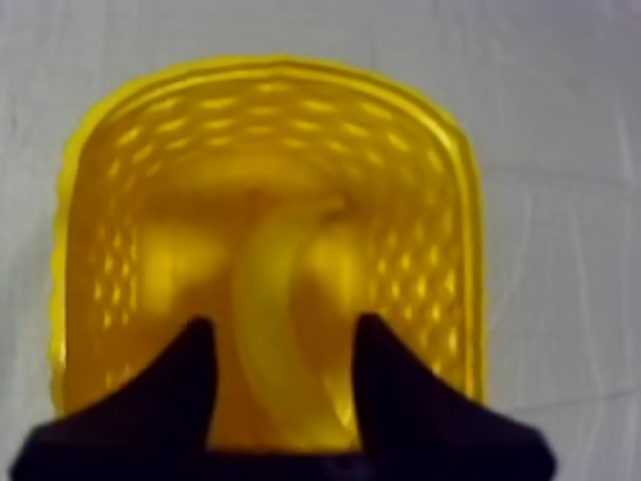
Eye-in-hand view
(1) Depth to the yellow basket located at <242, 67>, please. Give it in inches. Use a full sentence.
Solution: The camera sees the yellow basket located at <242, 67> at a depth of 7.9 inches.
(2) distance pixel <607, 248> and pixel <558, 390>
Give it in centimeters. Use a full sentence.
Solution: The real-world distance between pixel <607, 248> and pixel <558, 390> is approximately 12.1 centimeters.
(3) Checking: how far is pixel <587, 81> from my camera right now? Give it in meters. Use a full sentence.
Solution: The range from the camera to pixel <587, 81> is 0.374 meters.
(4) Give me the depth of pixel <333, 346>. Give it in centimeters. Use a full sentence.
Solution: From where the picture was taken, pixel <333, 346> is about 29.7 centimeters away.
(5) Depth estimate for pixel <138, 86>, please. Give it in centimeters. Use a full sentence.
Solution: Pixel <138, 86> lies at roughly 18.4 centimeters from the camera.
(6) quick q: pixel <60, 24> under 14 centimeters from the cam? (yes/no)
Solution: no
